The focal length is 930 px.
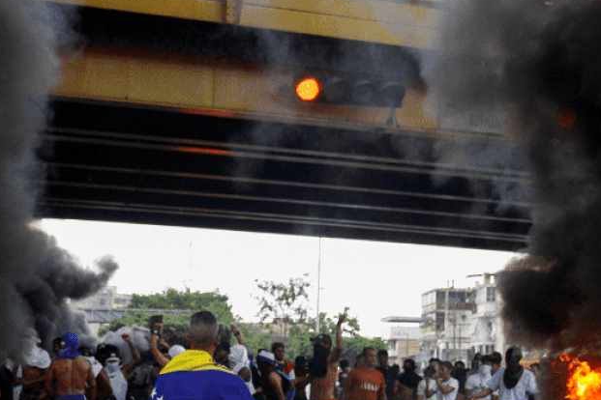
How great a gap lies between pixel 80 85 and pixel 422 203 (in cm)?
777

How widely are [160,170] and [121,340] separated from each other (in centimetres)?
326

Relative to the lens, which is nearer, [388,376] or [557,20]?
[557,20]

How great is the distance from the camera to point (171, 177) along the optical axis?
14.9 m

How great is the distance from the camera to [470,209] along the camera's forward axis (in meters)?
17.3

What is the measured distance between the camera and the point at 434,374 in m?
12.4

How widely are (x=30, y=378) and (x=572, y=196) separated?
6.39 m

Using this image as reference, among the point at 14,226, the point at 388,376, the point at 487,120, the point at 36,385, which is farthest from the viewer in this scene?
the point at 388,376

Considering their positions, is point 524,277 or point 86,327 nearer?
point 524,277

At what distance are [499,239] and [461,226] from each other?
1.17 meters

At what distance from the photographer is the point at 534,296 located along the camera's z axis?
6444 mm

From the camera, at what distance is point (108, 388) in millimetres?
10099

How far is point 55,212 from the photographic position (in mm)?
17513

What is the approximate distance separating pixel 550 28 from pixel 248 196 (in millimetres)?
9796

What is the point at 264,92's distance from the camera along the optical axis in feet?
37.8

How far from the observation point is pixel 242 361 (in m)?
10.7

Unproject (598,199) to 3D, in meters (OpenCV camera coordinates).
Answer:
(1.88, 0.01, 6.16)

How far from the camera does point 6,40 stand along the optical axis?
6594 mm

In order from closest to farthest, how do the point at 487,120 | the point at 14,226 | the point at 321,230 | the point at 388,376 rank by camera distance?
the point at 14,226, the point at 487,120, the point at 388,376, the point at 321,230

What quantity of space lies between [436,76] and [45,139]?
5469mm

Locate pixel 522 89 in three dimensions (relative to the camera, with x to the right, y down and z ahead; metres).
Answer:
(1.53, -0.76, 6.75)

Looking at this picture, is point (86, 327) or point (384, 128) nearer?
point (384, 128)

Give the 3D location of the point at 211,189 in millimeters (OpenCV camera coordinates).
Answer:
(-1492, -171, 15551)
